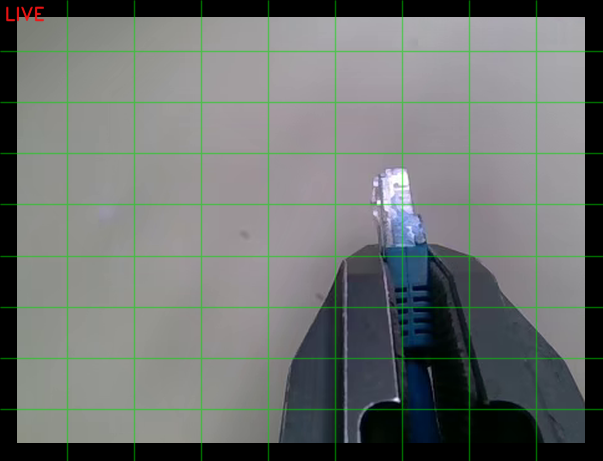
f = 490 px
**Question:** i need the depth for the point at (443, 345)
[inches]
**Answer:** 2.8 in

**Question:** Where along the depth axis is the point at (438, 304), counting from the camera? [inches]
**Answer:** 3.0 in

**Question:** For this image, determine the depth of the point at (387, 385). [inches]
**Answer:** 2.4 in

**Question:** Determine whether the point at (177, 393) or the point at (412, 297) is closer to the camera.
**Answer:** The point at (412, 297)

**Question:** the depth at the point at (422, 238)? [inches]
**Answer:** 3.6 in

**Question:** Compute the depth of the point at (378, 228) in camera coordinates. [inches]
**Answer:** 3.9 in

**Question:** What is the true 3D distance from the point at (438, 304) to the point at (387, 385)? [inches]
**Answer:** 0.8 in

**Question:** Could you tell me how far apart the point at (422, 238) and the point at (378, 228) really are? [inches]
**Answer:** 0.4 in

